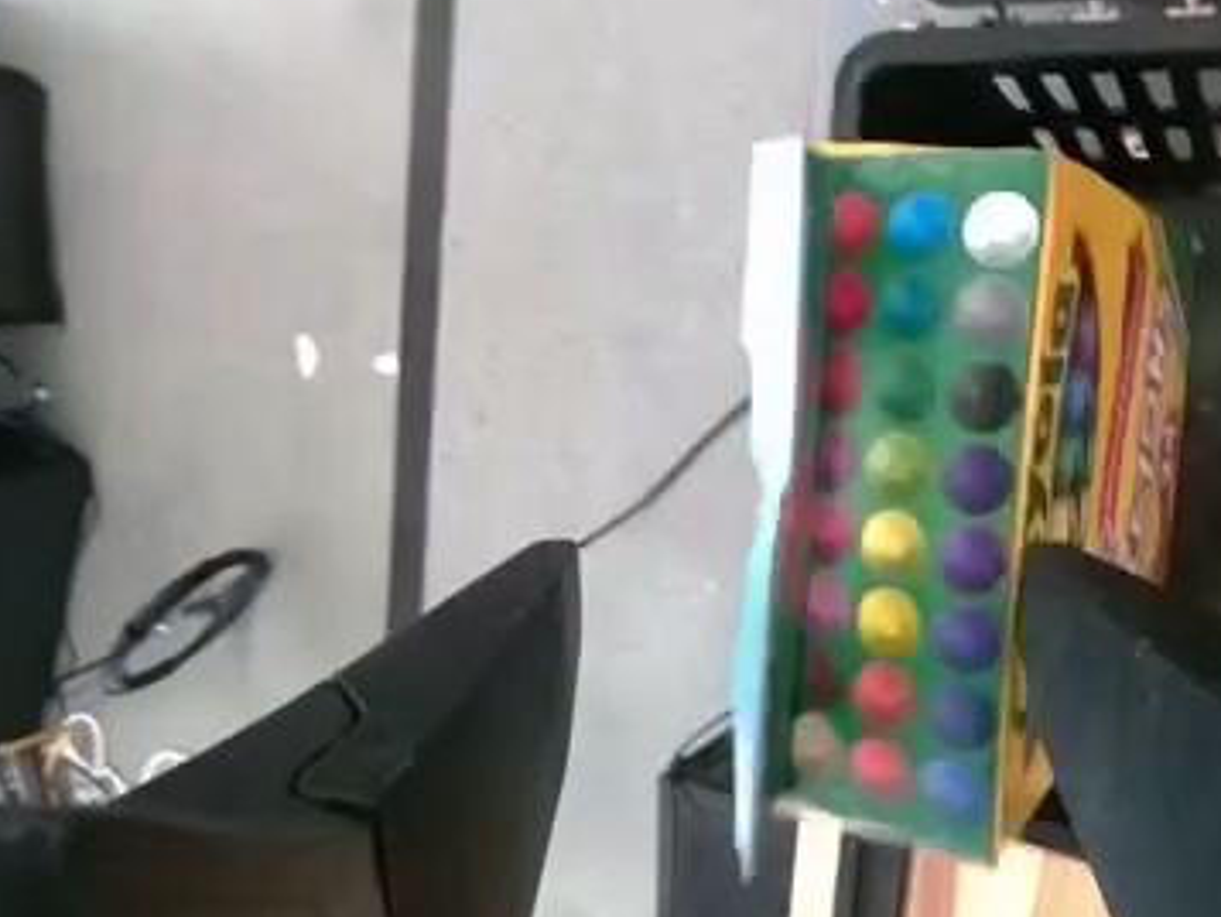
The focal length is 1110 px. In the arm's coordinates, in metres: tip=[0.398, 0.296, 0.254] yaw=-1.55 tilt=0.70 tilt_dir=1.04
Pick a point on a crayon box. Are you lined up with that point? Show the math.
Crayon box: pixel (952, 494)
Where the gripper would land if it went straight down: (826, 595)
Gap right in the image ≈ 0.012 m
Gap up in the image ≈ 0.011 m
Image right, in the arm's axes = (cos(yaw), sin(yaw)) = (cos(-1.55), sin(-1.55)) = (0.021, -1.000)
Image up, in the arm's axes = (-sin(yaw), cos(yaw)) = (1.000, 0.021)
Move = gap right * image right + gap up * image up = 0.012 * (0.021, -1.000) + 0.011 * (1.000, 0.021) = (0.011, -0.012) m
Target = tip + move = (0.398, 0.296) + (0.011, -0.012) = (0.409, 0.284) m
Length of the move = sqrt(0.011^2 + (-0.012)^2) = 0.016 m
Lined up (within 0.02 m)? 0.016 < 0.02, so yes
